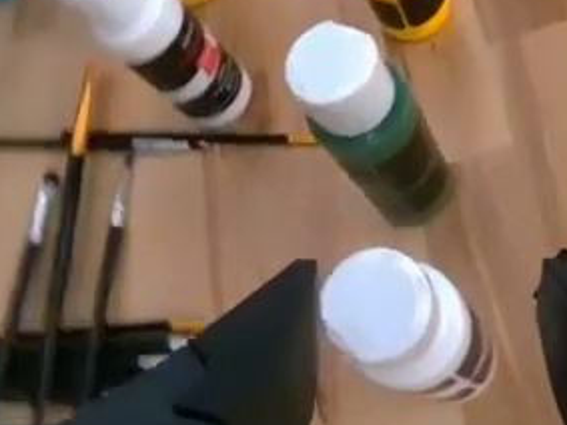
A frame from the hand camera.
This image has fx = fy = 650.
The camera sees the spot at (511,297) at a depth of 231 mm.
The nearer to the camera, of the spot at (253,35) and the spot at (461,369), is the spot at (461,369).
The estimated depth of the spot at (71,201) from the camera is 324 mm.
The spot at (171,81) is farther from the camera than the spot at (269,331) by 194 mm.
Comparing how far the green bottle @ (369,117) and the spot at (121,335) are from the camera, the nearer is the green bottle @ (369,117).
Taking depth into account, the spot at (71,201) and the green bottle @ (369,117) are 191 mm apart.
